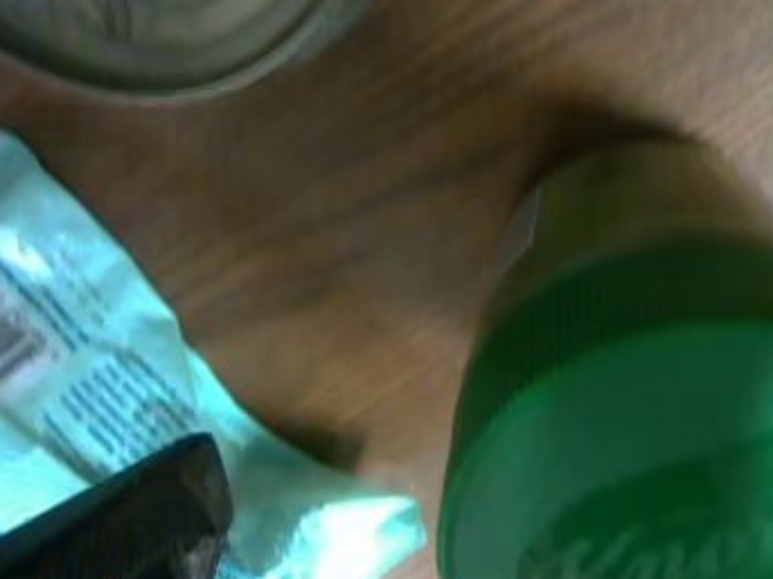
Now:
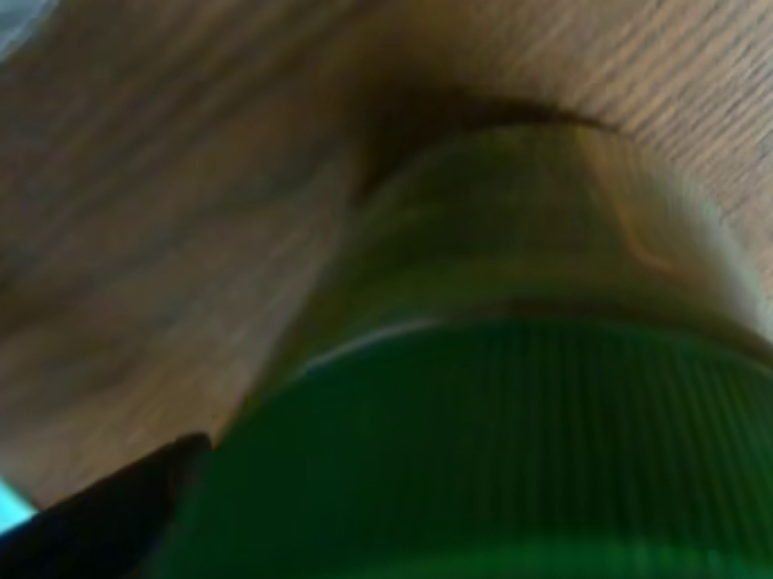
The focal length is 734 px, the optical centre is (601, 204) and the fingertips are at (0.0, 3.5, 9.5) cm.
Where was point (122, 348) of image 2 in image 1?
[324, 275]
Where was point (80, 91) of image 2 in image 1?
[344, 85]
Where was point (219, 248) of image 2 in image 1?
[415, 209]
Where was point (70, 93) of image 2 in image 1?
[337, 86]
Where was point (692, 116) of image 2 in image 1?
out of view
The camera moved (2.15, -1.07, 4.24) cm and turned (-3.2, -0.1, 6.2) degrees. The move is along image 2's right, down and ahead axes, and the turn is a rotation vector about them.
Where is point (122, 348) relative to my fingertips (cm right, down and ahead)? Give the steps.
In image 1: (324, 275)
Lens distortion: small
Without the rotation = (324, 275) rotated by (3.2, 0.1, -6.2) degrees = (334, 263)
Shift in x = 334 - 122 = 212 px
Pixels from centre = 334 - 601 = -267 px
Depth = (focal length * move right - pixels from centre * move ahead) / shift = (734 * 2.15 - (-267) * 4.24) / 212 = (1578.1 - (-1132.08)) / 212 = 2710.18 / 212 = 12.8 cm
Right of the camera = (x - centre x) * depth / focal length = (122 - 601) * 12.8 / 734 = -8.4 cm
Down from the camera = (y - centre y) * depth / focal length = (348 - 204) * 12.8 / 734 = 2.5 cm
Offset = (right, down, depth) - fingertips = (-8.4, 2.5, 12.8) - (0.0, 3.5, 9.5) = (-8.4, -1.0, 3.3) cm
Between the fingers? no
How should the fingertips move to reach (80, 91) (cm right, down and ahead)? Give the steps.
In image 1: (344, 85)
Lens distortion: small
Without the rotation = (344, 85) rotated by (3.2, 0.1, -6.2) degrees = (329, 71)
Shift in x = 329 - 80 = 249 px
Pixels from centre = 329 - 601 = -272 px
Depth = (focal length * move right - pixels from centre * move ahead) / shift = (734 * 2.15 - (-272) * 4.24) / 249 = (1578.1 - (-1153.28)) / 249 = 2731.38 / 249 = 11.0 cm
Right of the camera = (x - centre x) * depth / focal length = (80 - 601) * 11.0 / 734 = -7.8 cm
Down from the camera = (y - centre y) * depth / focal length = (91 - 204) * 11.0 / 734 = -1.7 cm
Offset = (right, down, depth) - fingertips = (-7.8, -1.7, 11.0) - (0.0, 3.5, 9.5) = (-7.8, -5.2, 1.5) cm
Between the fingers? no
